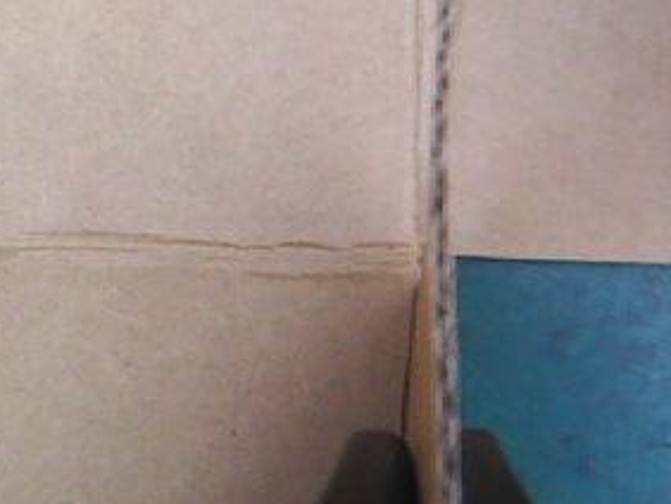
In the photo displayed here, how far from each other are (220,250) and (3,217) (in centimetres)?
3.6

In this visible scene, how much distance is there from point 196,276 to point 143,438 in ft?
0.087

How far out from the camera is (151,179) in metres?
0.187

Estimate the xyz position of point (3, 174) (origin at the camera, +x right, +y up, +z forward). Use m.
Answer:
(-0.053, 0.012, 0.191)

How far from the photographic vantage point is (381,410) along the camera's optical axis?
18.0cm

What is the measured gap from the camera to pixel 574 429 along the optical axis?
0.583ft

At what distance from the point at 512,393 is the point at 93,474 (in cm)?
6.6

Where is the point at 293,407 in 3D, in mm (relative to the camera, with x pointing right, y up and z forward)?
(-6, -24, 183)

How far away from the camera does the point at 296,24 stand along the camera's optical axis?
0.184 m

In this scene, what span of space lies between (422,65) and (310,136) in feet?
0.068

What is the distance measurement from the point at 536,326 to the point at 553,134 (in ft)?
0.097

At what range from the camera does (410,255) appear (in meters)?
0.180

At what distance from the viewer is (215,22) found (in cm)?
18.6

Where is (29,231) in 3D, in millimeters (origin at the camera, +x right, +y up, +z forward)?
(-48, 3, 191)

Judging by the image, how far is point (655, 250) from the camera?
0.571 ft

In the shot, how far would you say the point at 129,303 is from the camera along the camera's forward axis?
0.187 metres

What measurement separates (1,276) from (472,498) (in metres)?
0.111

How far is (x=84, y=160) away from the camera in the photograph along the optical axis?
0.189m
